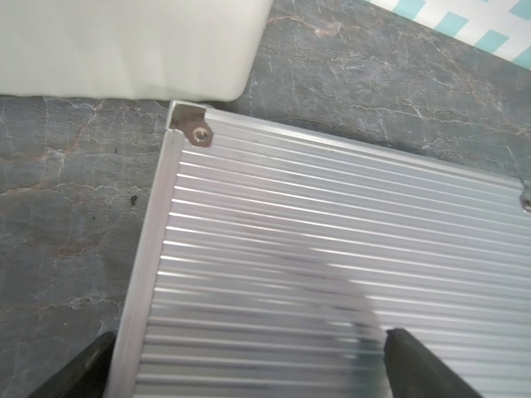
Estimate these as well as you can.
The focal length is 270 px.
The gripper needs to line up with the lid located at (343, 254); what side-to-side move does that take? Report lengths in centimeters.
4.1 centimeters to the right
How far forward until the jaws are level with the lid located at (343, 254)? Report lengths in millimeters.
34 millimeters
